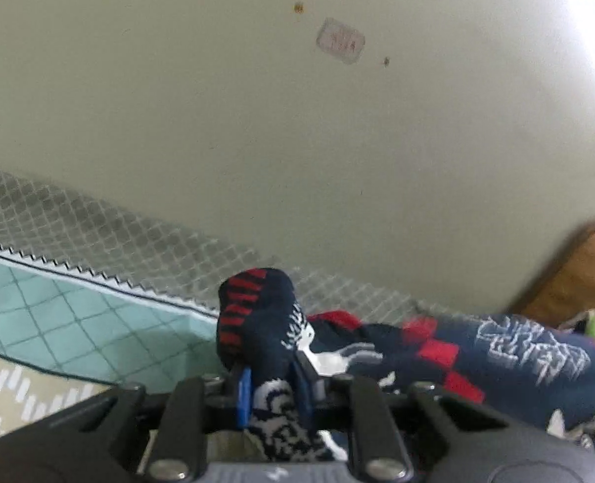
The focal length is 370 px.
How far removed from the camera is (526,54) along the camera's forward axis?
25.7cm

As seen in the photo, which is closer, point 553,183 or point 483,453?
point 483,453

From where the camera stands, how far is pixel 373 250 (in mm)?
336

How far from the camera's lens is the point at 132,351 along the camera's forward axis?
0.624 ft

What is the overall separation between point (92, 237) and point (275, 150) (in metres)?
0.16

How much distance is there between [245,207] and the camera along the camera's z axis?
0.977 feet

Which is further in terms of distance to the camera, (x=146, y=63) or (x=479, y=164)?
(x=479, y=164)

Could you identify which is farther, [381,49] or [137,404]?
[381,49]

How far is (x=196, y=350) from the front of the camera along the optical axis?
0.21 metres

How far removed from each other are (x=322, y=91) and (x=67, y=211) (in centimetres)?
22.0

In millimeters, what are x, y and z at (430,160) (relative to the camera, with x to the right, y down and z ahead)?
(114, -71, 301)

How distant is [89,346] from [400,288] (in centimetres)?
28.7

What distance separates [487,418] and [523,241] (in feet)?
1.17

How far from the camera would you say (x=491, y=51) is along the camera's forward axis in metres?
0.26

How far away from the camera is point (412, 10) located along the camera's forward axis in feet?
0.77

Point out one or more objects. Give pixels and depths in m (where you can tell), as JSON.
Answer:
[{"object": "knitted garment", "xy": [491, 360]}, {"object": "small pale sticker", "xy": [341, 41], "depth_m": 0.245}, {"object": "plain cream wall", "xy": [169, 108], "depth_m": 0.251}]

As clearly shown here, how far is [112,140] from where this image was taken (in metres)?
0.25

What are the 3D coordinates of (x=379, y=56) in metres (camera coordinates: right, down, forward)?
(0.063, -0.142, 0.253)
